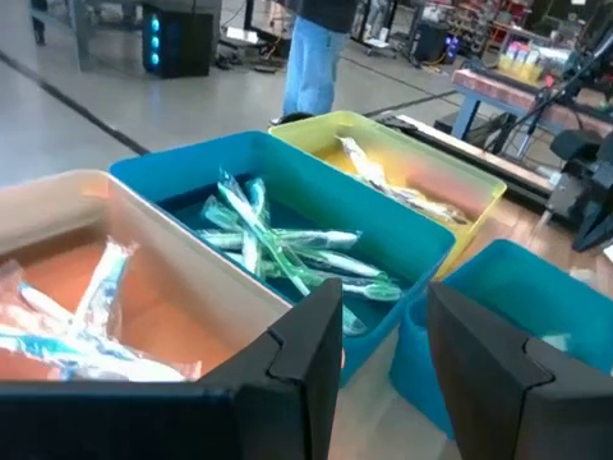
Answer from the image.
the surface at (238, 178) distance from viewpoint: 47 cm
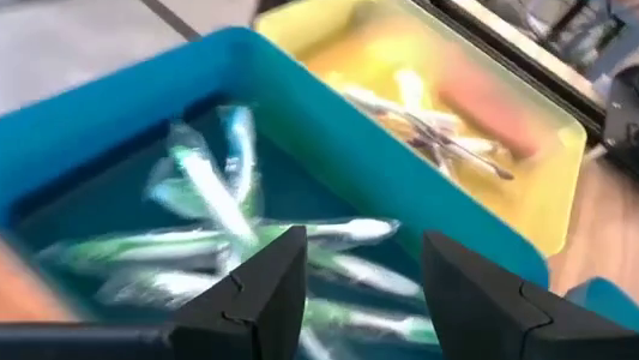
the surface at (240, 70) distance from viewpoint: 28 cm
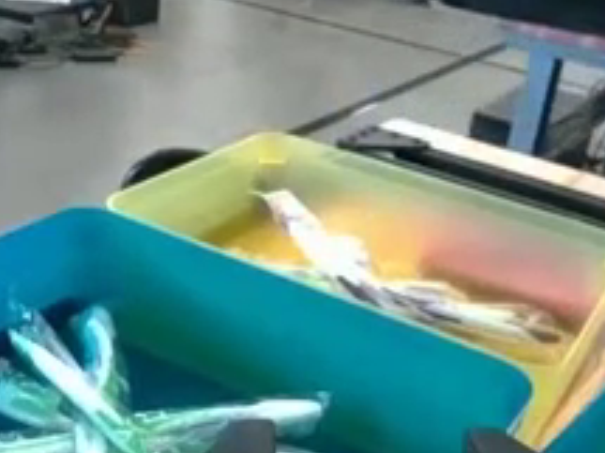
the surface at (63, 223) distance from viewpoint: 46 cm
